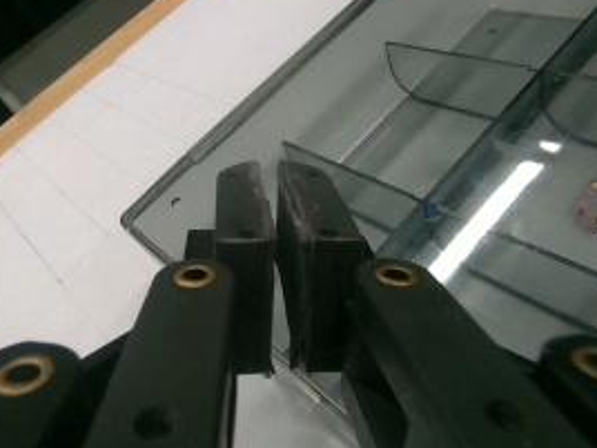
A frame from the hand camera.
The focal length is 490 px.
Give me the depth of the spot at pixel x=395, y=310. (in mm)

71 mm

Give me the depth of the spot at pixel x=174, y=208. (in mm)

151 mm

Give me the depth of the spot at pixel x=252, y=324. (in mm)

90 mm

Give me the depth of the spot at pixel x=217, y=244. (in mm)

89 mm

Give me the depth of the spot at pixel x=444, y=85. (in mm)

198 mm

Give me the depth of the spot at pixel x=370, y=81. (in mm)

196 mm

